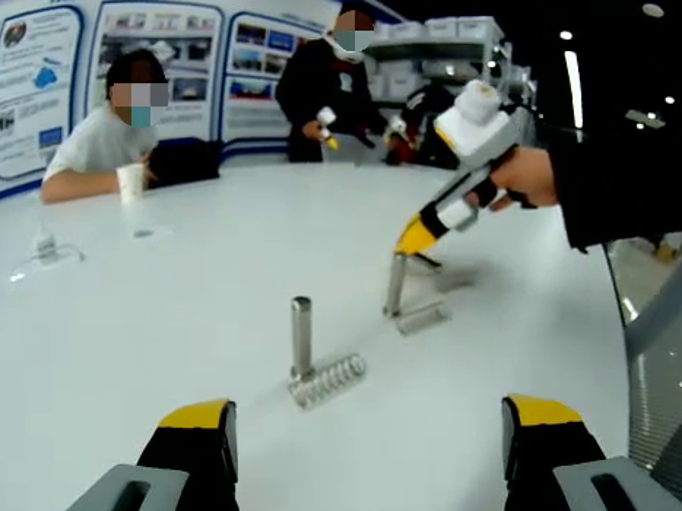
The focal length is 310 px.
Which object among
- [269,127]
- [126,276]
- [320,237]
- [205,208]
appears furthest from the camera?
[269,127]

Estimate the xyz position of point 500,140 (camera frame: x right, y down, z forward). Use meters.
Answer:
(0.149, -0.110, 0.251)

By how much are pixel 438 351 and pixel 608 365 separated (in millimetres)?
173

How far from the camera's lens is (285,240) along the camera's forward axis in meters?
0.423

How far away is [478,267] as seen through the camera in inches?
15.03

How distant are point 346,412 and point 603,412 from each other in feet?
0.635

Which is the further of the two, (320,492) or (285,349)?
(285,349)

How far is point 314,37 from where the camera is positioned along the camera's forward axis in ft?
7.399

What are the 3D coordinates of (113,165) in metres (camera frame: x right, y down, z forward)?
(-0.707, -0.274, 0.735)

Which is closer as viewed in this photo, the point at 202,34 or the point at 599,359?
the point at 599,359

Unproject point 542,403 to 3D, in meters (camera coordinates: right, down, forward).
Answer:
(0.073, 0.055, 0.086)

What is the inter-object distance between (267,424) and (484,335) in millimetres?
192

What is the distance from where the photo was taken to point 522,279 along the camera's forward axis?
353 mm

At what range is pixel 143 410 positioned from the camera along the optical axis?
0.476 feet

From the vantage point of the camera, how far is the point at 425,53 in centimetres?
240.7

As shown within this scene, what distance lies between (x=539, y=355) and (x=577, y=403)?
61 millimetres

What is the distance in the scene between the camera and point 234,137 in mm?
2157

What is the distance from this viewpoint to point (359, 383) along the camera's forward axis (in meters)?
0.193

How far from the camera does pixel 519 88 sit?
2581 mm

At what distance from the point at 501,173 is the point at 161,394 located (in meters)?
0.334

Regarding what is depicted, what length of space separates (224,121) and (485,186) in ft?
7.367

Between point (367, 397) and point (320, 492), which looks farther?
point (367, 397)

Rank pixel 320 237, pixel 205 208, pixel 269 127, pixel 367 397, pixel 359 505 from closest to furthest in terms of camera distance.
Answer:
pixel 359 505 < pixel 367 397 < pixel 320 237 < pixel 205 208 < pixel 269 127
